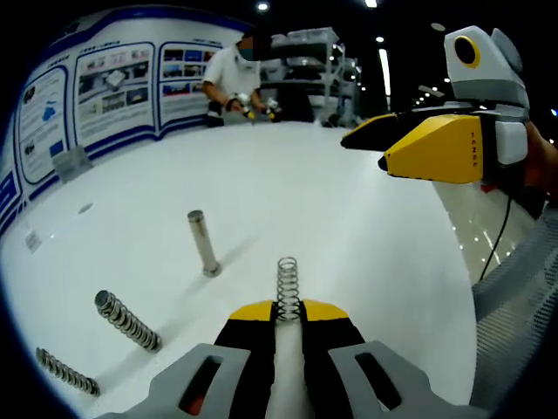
Relative to the camera, the spring sits at a depth of 14cm.
